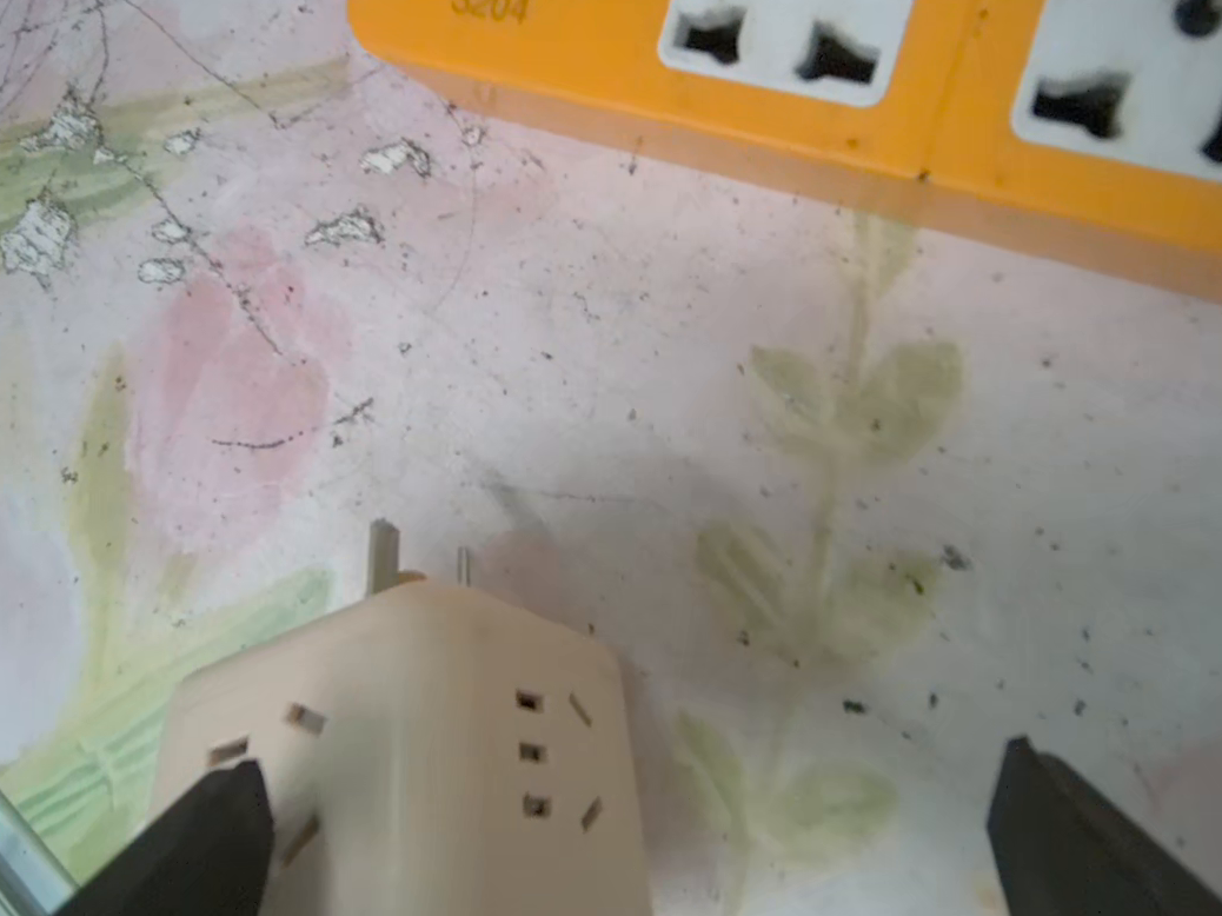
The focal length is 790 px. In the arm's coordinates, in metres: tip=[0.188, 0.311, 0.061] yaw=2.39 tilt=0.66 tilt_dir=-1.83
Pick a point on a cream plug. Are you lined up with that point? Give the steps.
Cream plug: pixel (433, 804)
Where the gripper would land, going straight down: (725, 690)
Error right in the image ≈ -0.018 m
Error up in the image ≈ 0.002 m
Image right, in the arm's axes = (cos(yaw), sin(yaw)) = (cos(2.39), sin(2.39)) = (-0.731, 0.683)
Image up, in the arm's axes = (-sin(yaw), cos(yaw)) = (-0.683, -0.731)
Move = error right × image right + error up × image up = -0.018 × (-0.731, 0.683) + 0.002 × (-0.683, -0.731) = (0.012, -0.014) m
Target = tip + move = (0.188, 0.311) + (0.012, -0.014) = (0.200, 0.297) m
Length of the move = √(0.012² + (-0.014)²) = 0.018 m
Lined up (within 0.02 m)? 0.018 < 0.02, so yes
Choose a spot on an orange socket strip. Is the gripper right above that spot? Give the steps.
Orange socket strip: pixel (974, 20)
Where the gripper would land, going straight down: (725, 690)
Error right in the image ≈ 0.042 m
Error up in the image ≈ 0.091 m
Image right, in the arm's axes = (cos(yaw), sin(yaw)) = (cos(2.39), sin(2.39)) = (-0.731, 0.683)
Image up, in the arm's axes = (-sin(yaw), cos(yaw)) = (-0.683, -0.731)
Move = error right × image right + error up × image up = 0.042 × (-0.731, 0.683) + 0.091 × (-0.683, -0.731) = (-0.093, -0.038) m
Target = tip + move = (0.188, 0.311) + (-0.093, -0.038) = (0.095, 0.273) m
Length of the move = √((-0.093)² + (-0.038)²) = 0.100 m
Lined up (within 0.02 m)? 0.100 ≥ 0.02, so no
